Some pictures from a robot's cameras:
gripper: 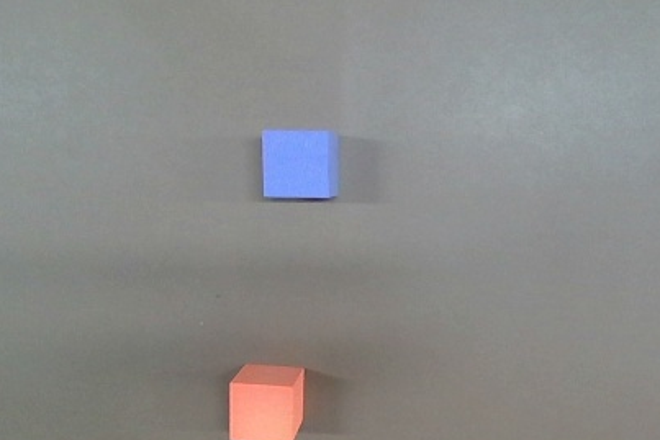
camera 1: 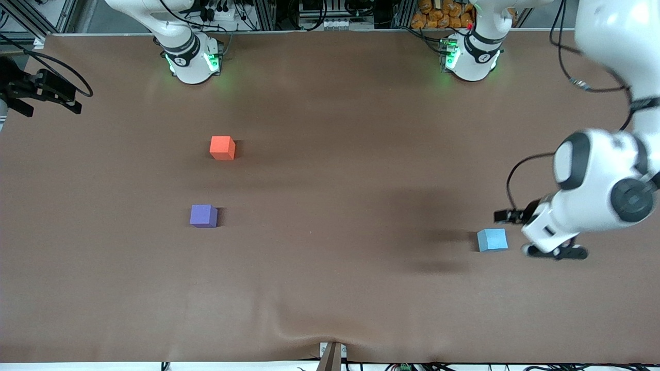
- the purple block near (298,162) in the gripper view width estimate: 3 in
